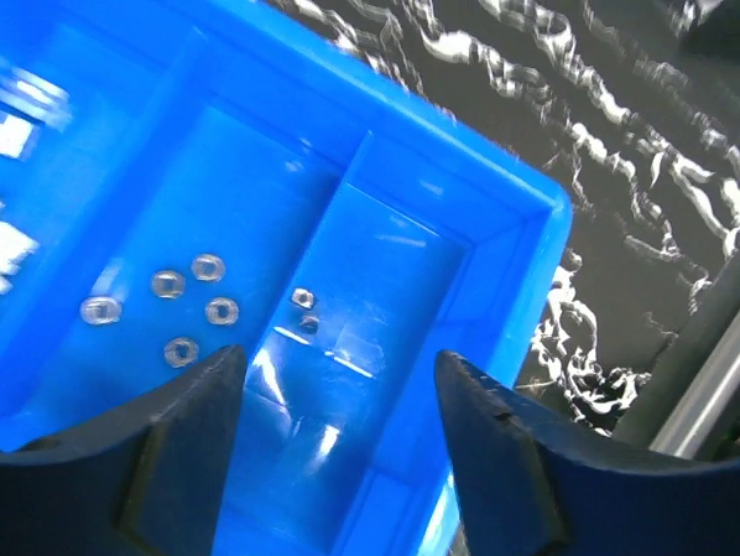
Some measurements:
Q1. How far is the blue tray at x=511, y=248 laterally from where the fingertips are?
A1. 8 cm to the right

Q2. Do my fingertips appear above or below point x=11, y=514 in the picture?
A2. above

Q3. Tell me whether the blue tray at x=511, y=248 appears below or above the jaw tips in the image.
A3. above

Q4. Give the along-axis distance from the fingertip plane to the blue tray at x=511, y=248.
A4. 8 cm

